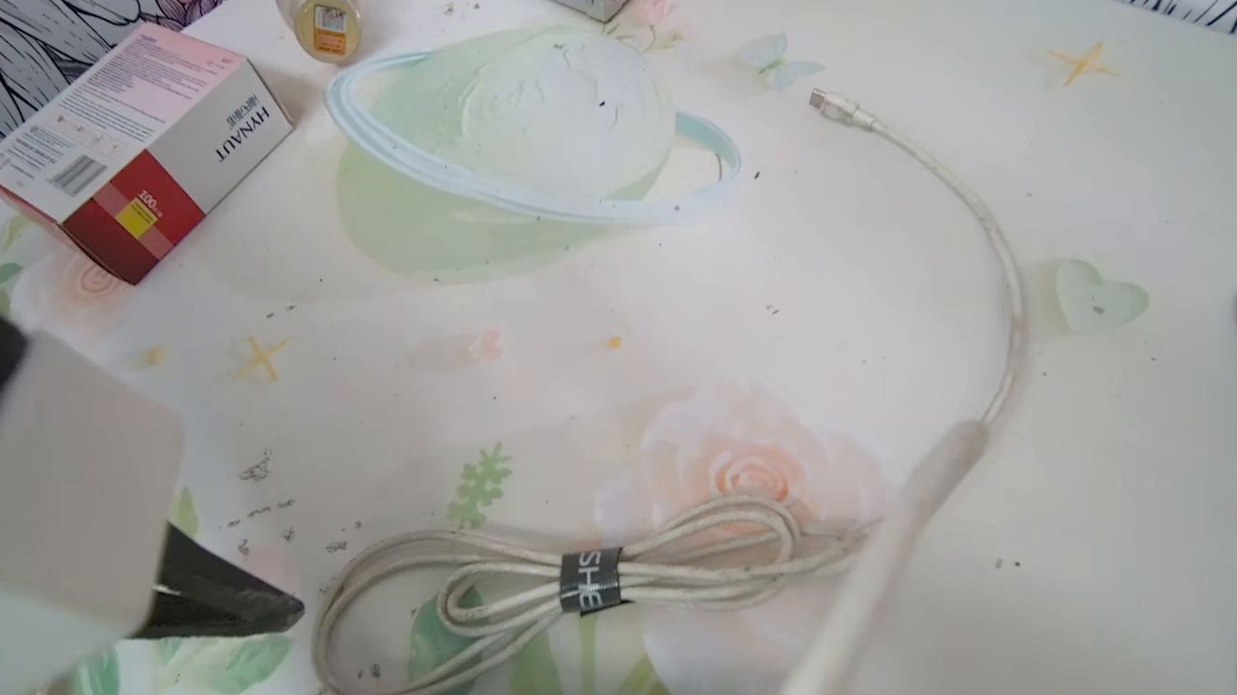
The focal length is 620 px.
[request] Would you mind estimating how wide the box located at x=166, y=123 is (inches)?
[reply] 5.0 inches
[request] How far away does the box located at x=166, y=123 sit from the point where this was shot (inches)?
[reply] 12.9 inches
